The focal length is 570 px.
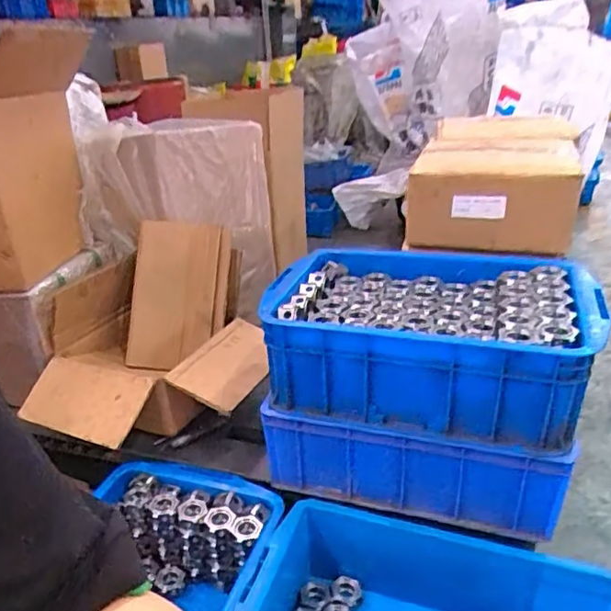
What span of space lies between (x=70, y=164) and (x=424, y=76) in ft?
5.63

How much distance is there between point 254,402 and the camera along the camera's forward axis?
1.01 metres

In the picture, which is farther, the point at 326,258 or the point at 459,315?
the point at 326,258

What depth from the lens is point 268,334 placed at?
769 mm

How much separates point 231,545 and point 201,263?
1.890 ft

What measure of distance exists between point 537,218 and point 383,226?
181.4cm

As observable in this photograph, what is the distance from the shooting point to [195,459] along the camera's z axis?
96.9cm

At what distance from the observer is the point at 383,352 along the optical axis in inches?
28.47

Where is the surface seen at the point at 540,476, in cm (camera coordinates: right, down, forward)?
(29.2, 21.4, 72.8)

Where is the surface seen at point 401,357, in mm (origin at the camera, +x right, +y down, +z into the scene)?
(118, 66, 719)

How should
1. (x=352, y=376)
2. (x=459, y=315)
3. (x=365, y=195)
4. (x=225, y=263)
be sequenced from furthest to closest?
(x=365, y=195) → (x=225, y=263) → (x=459, y=315) → (x=352, y=376)

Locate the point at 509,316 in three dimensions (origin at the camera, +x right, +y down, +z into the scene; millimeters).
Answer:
(256, 16, 753)

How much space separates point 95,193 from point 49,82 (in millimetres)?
236

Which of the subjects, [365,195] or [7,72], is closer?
[7,72]

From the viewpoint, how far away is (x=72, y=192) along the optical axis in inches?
48.73

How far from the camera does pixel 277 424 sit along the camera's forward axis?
32.40 inches

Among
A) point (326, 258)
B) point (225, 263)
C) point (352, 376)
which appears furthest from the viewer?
point (225, 263)

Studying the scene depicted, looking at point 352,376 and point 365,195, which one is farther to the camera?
point 365,195

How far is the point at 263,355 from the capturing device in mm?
1074

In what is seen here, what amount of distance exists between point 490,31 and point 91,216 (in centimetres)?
165.6

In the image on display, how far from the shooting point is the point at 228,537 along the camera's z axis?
0.82 metres

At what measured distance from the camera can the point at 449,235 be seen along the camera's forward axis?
3.408 feet

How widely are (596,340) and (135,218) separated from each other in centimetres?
93.9
